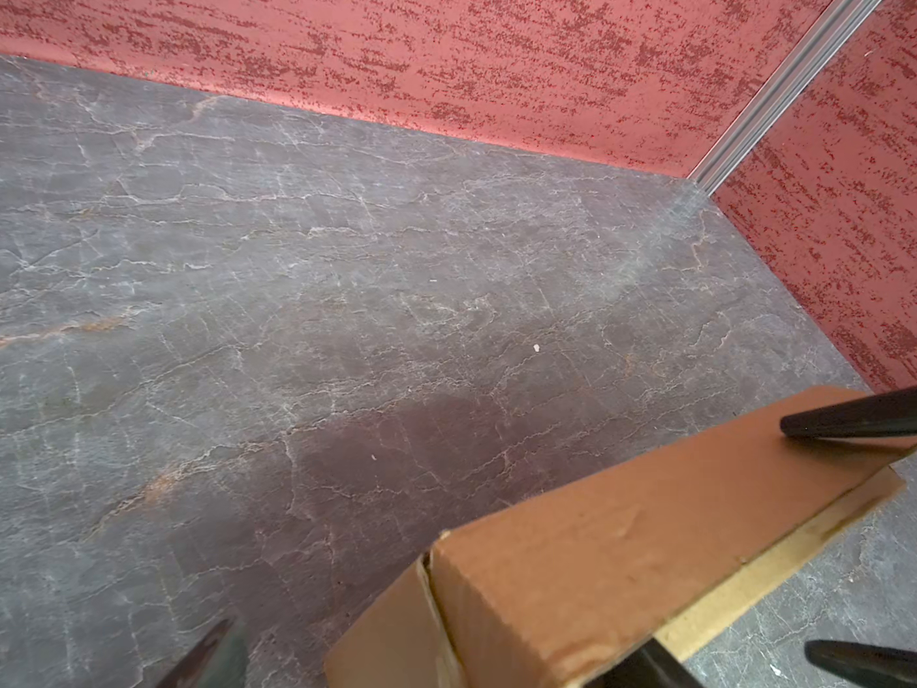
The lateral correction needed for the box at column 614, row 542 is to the right.
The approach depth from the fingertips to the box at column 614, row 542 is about 0.9 cm.
